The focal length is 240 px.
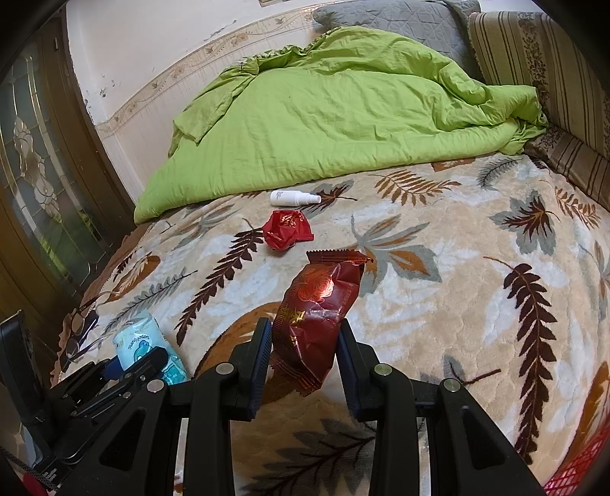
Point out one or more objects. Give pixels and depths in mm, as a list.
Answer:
- leaf-print blanket (439, 305): 187 mm
- crumpled red wrapper (287, 230): 321 mm
- dark red snack wrapper (318, 319): 107 mm

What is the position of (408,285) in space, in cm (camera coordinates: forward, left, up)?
(21.9, -10.9, -2.2)

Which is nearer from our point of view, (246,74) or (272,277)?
(272,277)

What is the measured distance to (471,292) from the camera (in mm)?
182

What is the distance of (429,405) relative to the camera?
2.44 inches

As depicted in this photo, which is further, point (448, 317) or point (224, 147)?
point (224, 147)

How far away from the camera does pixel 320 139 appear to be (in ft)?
1.606

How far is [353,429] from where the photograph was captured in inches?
5.24

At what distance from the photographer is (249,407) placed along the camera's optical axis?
65 millimetres

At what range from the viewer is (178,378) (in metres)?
0.172

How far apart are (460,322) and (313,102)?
1.912 ft

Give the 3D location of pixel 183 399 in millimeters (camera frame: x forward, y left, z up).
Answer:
(64, 41, -47)

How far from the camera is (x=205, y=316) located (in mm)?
268

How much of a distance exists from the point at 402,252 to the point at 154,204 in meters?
0.659

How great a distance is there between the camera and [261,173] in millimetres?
508

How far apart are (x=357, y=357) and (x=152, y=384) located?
0.079 m

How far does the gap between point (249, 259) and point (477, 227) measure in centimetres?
32.4

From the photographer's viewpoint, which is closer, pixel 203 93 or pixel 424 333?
pixel 424 333
